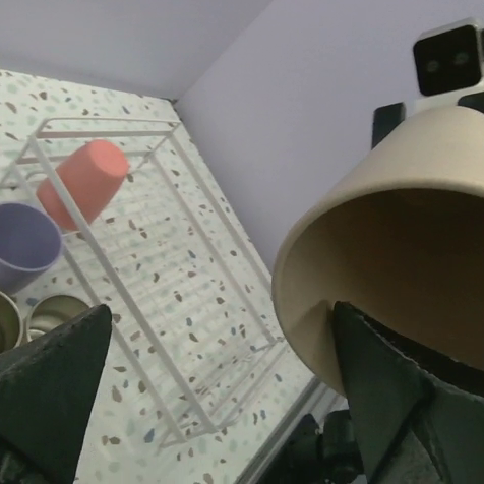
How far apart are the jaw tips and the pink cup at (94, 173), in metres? around 0.345 metres
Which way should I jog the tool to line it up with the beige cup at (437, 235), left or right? right
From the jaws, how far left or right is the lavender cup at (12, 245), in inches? left 9.5 inches
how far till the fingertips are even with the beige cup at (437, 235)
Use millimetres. around 52 millimetres
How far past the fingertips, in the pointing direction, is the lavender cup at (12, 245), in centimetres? around 20.3 centimetres
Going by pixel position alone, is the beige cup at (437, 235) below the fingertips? no
